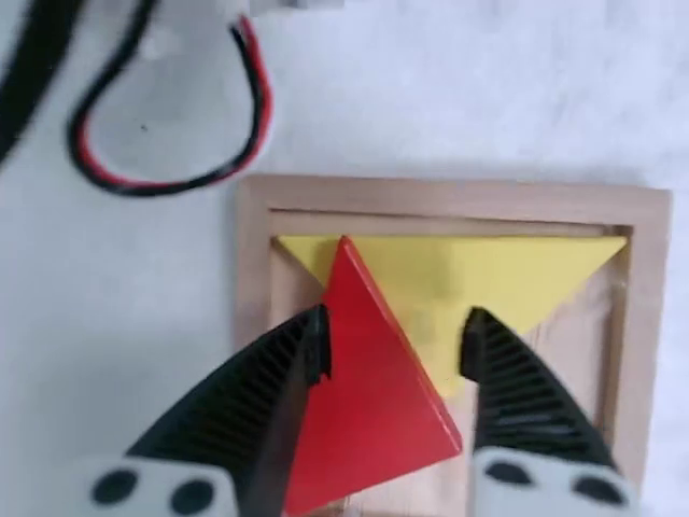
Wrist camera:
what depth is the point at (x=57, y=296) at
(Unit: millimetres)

It's roughly 176 mm from the lens.

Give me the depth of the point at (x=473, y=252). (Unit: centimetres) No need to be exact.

Around 15 cm.

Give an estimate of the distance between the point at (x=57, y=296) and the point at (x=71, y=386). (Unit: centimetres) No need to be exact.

That's roughly 3 cm.

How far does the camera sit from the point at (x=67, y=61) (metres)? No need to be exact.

Maybe 0.16 m.

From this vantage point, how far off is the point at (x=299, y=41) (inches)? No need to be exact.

Looks like 6 in.

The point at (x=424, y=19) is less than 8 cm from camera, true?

No

